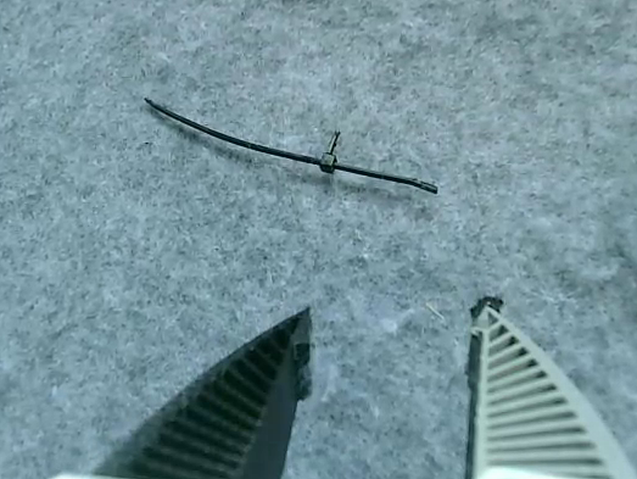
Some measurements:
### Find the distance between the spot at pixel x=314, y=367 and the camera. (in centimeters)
About 15.6 cm

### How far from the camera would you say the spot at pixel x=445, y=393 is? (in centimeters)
About 14.6 cm

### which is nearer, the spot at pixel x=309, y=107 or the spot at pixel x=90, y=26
The spot at pixel x=309, y=107

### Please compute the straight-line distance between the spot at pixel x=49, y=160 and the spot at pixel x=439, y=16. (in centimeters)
About 14.5 cm

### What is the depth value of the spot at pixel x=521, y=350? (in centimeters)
About 11.0 cm

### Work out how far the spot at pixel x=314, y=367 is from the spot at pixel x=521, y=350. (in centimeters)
About 6.4 cm

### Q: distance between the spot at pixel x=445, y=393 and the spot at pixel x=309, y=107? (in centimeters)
About 9.8 cm

